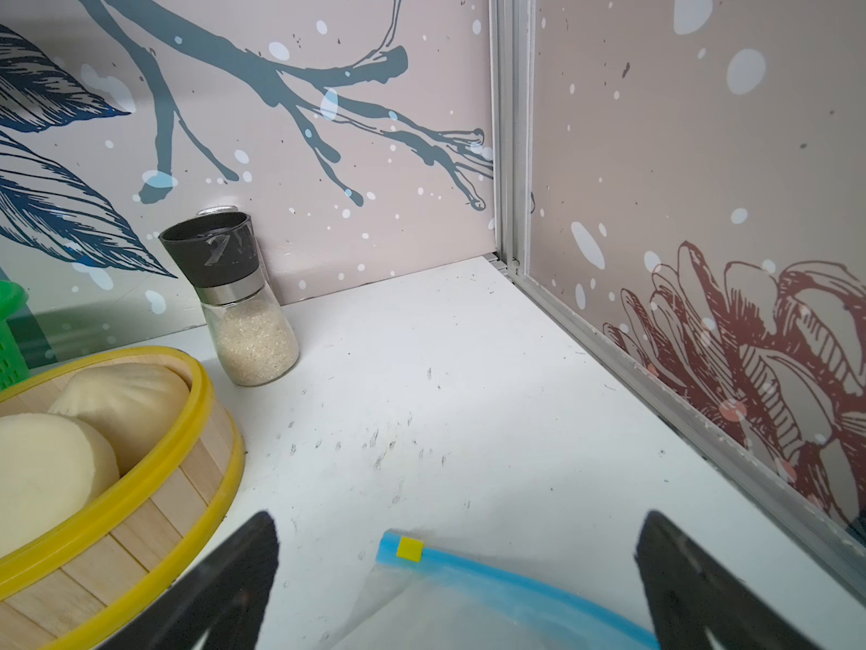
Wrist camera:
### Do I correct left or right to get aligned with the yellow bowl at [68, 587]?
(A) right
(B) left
B

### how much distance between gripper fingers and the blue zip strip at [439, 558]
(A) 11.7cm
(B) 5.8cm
A

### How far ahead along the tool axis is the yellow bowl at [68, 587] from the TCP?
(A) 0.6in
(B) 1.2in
B

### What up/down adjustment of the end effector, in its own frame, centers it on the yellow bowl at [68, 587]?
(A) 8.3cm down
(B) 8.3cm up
A

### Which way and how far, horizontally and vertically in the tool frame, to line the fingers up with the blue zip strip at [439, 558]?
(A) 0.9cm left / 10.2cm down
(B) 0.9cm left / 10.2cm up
A

